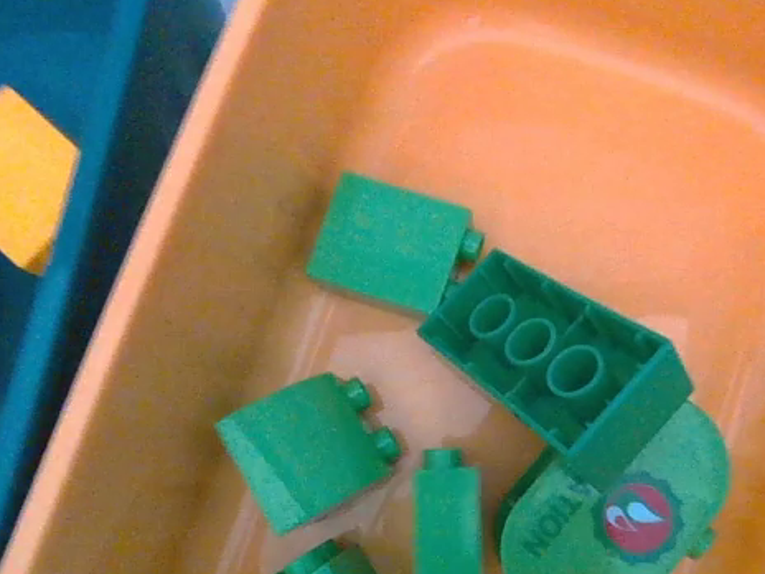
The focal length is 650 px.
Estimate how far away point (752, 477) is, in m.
0.177
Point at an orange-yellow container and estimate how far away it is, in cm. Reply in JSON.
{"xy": [760, 164], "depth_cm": 18.9}
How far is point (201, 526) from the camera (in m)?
0.177
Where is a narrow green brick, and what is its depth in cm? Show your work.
Location: (449, 573)
Endpoints: (414, 542), (480, 542)
Apparent span = 480 - 414 = 66 px
True span ≈ 1.6 cm
Distance = focal length × true span / apparent span = 650 × 1.6 / 66 = 15.8 cm
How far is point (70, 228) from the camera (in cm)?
12.8
